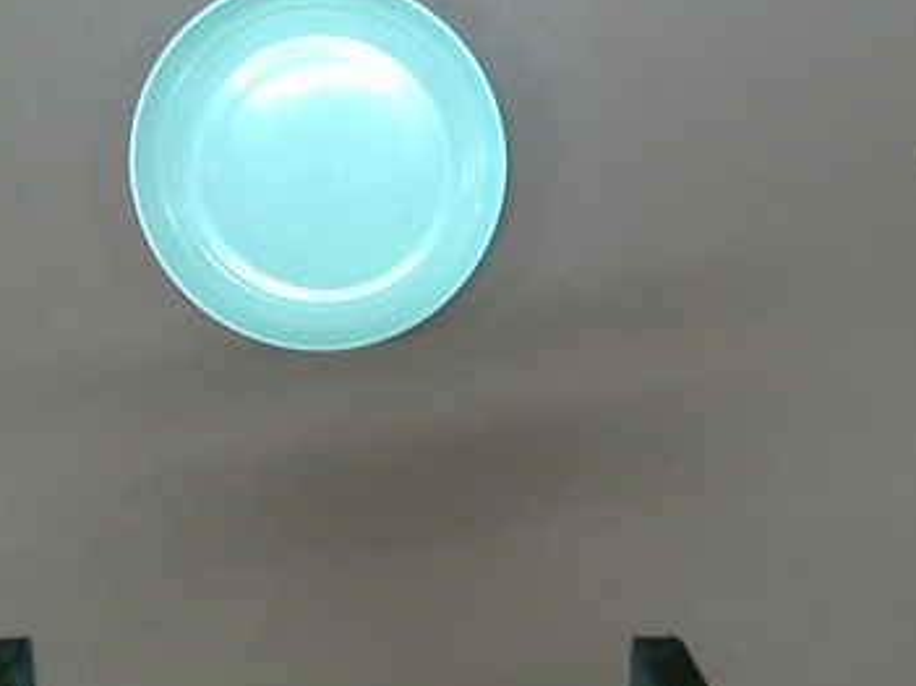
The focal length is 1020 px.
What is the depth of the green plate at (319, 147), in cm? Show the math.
Real size ≈ 19.6 cm
Opposite edges: (131, 161), (504, 161)
Apparent size = 504 - 131 = 373 px
Distance = focal length * real size / apparent size = 1020 * 19.6 / 373 = 53.6 cm
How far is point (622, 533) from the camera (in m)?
0.584
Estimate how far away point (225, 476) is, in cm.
58.0
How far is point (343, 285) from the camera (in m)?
0.556
